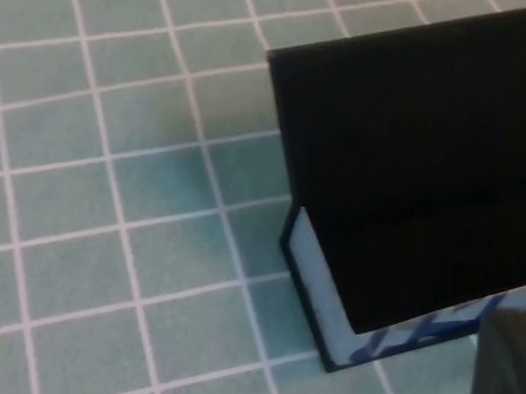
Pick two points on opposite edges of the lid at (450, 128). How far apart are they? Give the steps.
Real size ≈ 7.5 cm
Edge pixels: (433, 25), (462, 192)
Apparent size = √((462 − 433)² + (192 − 25)²) = 169 px
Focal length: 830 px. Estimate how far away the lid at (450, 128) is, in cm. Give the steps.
Depth = focal length × real size ÷ apparent size = 830 × 7.5 ÷ 169 = 36.8 cm
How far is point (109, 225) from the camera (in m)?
0.39
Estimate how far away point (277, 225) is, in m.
0.40
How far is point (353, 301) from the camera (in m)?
0.34
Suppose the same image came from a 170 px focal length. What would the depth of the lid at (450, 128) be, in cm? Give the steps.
Depth = focal length × real size ÷ apparent size = 170 × 7.5 ÷ 169 = 7.5 cm
